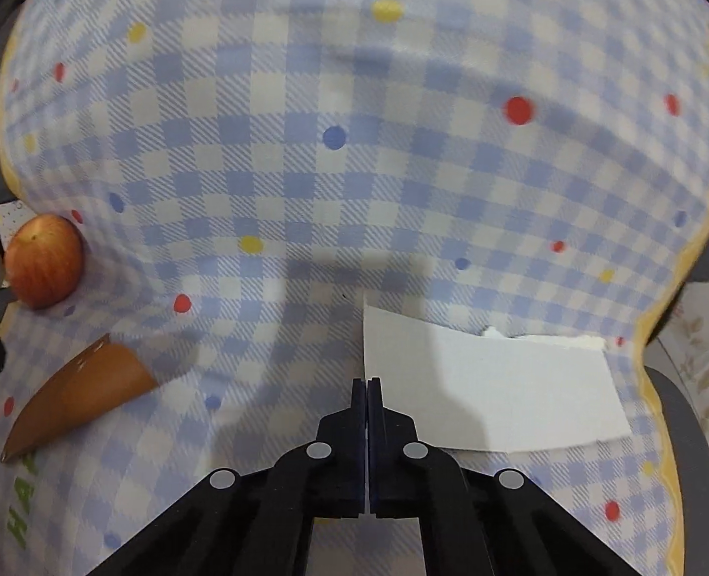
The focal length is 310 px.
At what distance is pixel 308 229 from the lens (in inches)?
6.56

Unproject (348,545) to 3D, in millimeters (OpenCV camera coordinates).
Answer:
(-3, 97, 87)

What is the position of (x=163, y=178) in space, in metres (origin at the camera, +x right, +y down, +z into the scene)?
(-0.100, -0.059, 0.132)

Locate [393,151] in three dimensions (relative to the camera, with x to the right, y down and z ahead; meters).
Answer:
(0.018, -0.065, 0.135)

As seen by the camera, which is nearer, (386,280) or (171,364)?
(171,364)

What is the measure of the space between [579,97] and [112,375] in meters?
0.26

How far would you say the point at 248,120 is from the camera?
119 millimetres

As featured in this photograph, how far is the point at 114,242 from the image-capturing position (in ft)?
0.54

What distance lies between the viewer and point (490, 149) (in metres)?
0.13

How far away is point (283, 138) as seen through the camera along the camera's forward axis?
128 millimetres

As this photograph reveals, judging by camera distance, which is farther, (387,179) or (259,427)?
(387,179)

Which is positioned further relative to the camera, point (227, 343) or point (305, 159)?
point (227, 343)

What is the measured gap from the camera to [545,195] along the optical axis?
140 millimetres

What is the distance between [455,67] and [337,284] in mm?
141

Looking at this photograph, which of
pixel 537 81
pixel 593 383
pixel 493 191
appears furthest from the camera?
pixel 593 383

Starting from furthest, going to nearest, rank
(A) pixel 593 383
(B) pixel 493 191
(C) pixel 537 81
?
(A) pixel 593 383, (B) pixel 493 191, (C) pixel 537 81

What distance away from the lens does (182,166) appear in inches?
5.08

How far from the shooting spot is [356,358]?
158mm

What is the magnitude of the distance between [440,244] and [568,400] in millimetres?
133

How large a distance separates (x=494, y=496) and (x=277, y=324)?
153 mm

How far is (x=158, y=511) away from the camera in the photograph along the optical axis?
84mm

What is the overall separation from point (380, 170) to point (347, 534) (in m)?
0.16

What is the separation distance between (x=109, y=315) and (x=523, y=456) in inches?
10.75
